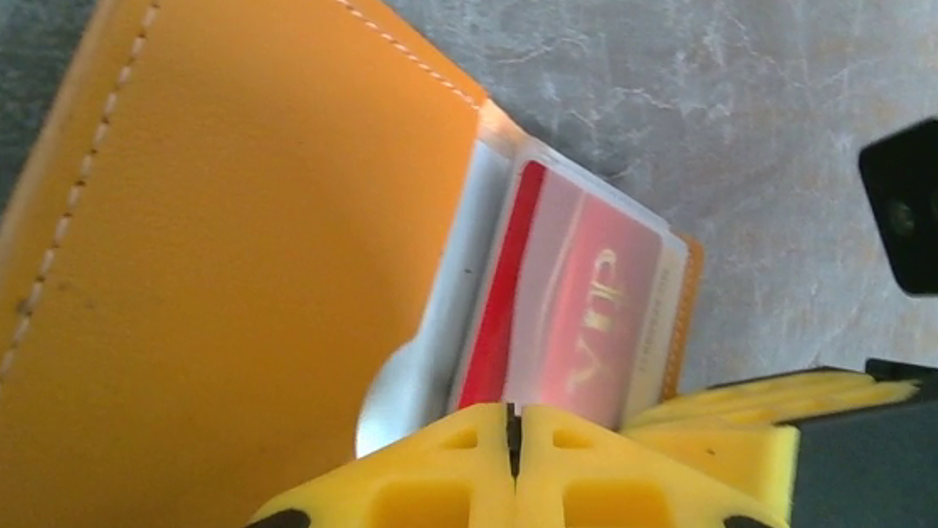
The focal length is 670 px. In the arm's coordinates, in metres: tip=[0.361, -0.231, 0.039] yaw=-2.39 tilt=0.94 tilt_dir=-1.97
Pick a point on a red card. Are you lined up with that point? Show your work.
Red card: at (566, 314)
Going straight down, the gripper lands at: (417, 404)
Gap right in the picture ≈ 0.032 m
Gap up in the picture ≈ 0.008 m
Picture right, in the arm's axes = (cos(yaw), sin(yaw)) = (cos(-2.39), sin(-2.39)) = (-0.731, -0.683)
Picture up, in the arm's axes = (-sin(yaw), cos(yaw)) = (0.683, -0.731)
Move = gap right × picture right + gap up × picture up = 0.032 × (-0.731, -0.683) + 0.008 × (0.683, -0.731) = (-0.018, -0.028) m
Target = tip + move = (0.361, -0.231) + (-0.018, -0.028) = (0.343, -0.259) m
Distance to move = √((-0.018)² + (-0.028)²) = 0.033 m
Lined up (within 0.02 m)? 0.033 ≥ 0.02, so no
